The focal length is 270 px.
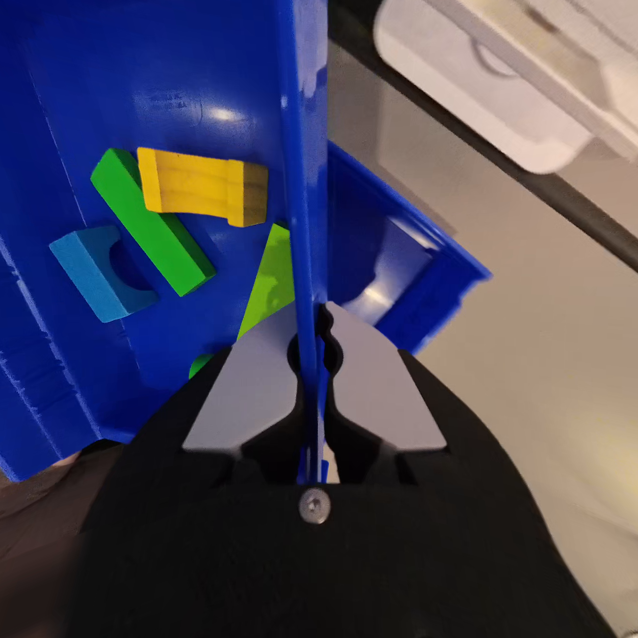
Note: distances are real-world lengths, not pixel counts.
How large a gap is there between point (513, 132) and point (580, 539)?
0.591 metres

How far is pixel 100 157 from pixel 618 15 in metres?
0.282

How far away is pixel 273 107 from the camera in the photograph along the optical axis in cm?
13.7

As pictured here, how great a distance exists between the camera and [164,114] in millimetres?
150

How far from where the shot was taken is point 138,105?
5.95 inches

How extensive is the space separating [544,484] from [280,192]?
1.756 ft

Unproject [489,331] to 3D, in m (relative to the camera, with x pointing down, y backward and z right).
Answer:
(0.015, -0.335, 0.213)

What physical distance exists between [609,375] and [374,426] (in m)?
0.431

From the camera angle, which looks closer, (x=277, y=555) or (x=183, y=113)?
(x=277, y=555)

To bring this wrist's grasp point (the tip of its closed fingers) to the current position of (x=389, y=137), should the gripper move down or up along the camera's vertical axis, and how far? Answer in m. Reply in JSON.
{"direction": "up", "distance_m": 0.186}

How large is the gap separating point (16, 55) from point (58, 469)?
0.530m

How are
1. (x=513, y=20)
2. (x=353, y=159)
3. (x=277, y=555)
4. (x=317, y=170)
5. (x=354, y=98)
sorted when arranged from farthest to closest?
(x=354, y=98) → (x=353, y=159) → (x=513, y=20) → (x=317, y=170) → (x=277, y=555)

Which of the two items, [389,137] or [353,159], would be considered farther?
[389,137]

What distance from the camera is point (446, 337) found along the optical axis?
347 millimetres

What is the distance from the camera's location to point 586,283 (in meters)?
0.299

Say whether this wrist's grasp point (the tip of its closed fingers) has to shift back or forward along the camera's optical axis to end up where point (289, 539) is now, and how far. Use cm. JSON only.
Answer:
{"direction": "back", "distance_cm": 9.9}

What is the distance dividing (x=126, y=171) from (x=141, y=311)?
0.106 meters

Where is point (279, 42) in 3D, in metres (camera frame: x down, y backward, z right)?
(-0.062, -0.060, -0.009)

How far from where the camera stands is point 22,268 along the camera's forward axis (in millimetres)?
170

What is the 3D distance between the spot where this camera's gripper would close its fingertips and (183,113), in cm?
12.9

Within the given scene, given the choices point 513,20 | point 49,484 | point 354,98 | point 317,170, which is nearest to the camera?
point 317,170

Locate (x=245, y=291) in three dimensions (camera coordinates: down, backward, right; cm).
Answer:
(-1.9, -18.5, -5.1)

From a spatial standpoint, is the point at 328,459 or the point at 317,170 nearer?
the point at 317,170

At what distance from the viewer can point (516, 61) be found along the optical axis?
14.8cm

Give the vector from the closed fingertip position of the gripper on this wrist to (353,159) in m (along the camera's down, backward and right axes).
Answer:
(-0.118, -0.064, 0.028)

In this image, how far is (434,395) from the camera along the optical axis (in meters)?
0.078

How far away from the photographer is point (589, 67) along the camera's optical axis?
5.53 inches
